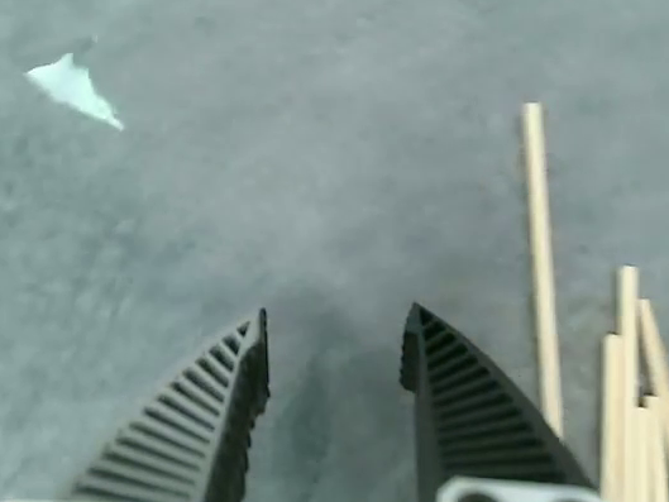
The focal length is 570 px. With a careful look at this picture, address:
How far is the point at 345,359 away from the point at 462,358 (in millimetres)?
77

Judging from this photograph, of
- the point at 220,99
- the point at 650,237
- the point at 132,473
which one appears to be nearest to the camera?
the point at 132,473

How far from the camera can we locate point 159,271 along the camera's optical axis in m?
0.18

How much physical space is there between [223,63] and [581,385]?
0.17m

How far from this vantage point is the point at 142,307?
17.3 cm

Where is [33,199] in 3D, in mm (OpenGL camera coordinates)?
(-93, 16, -174)

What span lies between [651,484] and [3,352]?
0.21 metres

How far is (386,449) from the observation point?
0.18 meters

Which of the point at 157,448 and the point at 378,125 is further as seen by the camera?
the point at 378,125

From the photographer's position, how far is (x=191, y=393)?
0.10 m

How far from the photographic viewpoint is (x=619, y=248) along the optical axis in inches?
8.55

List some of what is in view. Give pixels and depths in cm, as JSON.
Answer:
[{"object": "pale paper scrap", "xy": [73, 91], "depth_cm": 18.6}, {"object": "lone chopstick", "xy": [541, 248], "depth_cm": 20.6}]

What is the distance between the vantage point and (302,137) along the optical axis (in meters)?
0.20

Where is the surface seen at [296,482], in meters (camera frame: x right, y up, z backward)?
(-0.011, -0.068, -0.170)

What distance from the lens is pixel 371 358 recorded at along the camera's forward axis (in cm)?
18.5

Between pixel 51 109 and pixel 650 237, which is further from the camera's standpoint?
pixel 650 237

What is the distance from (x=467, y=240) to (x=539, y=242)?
2.6 centimetres

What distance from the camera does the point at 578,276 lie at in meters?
0.21
